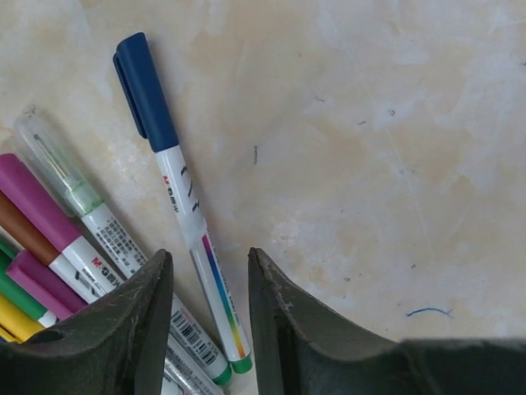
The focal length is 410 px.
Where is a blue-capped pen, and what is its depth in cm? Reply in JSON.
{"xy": [175, 185], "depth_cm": 15.6}
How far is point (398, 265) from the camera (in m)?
0.173
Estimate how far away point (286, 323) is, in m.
0.082
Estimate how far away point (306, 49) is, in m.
0.154
